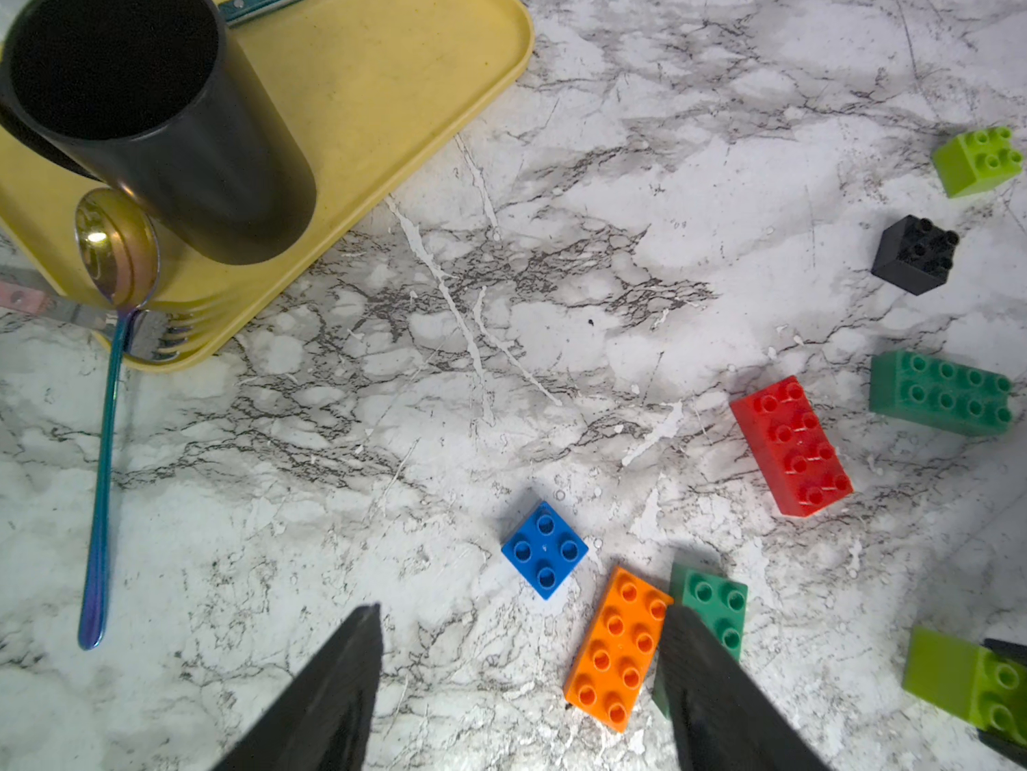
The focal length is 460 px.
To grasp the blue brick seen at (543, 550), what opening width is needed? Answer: 3.1cm
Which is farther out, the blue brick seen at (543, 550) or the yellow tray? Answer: the yellow tray
